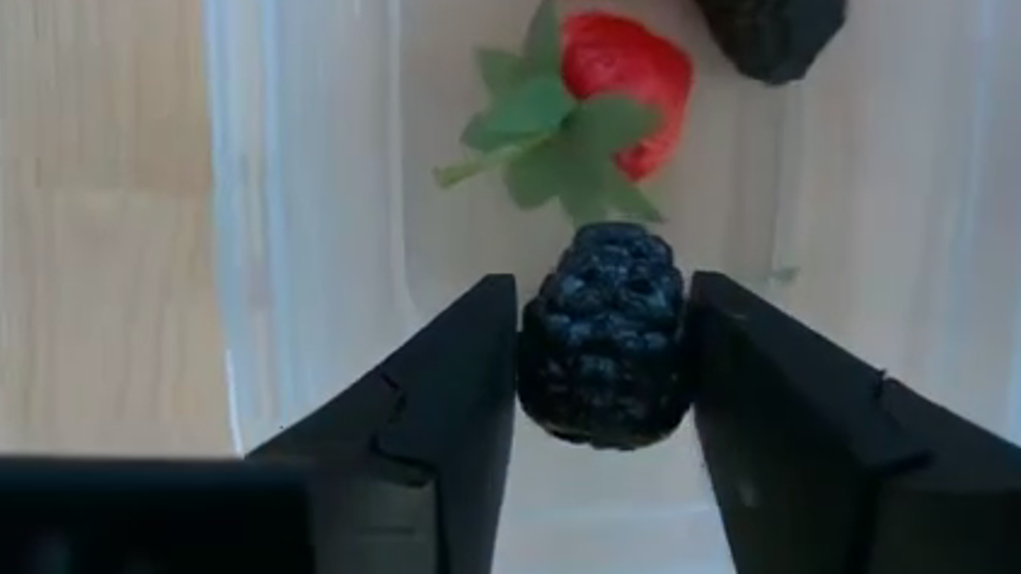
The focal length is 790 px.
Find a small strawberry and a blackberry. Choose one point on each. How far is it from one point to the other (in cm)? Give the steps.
Small strawberry: at (606, 83), depth ~ 13.7 cm
Blackberry: at (603, 333), depth ~ 9.1 cm
Offset in the image plane ~ 3.5 cm
Depth offset = 13.7 - 9.1 = 4.6 cm
Total distance = sqrt(offset in the image plane**2 + depth offset**2) = sqrt(3.5**2 + 4.6**2) = 5.8 cm
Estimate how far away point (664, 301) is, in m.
0.09
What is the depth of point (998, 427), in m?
0.18
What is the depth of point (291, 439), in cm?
6.3
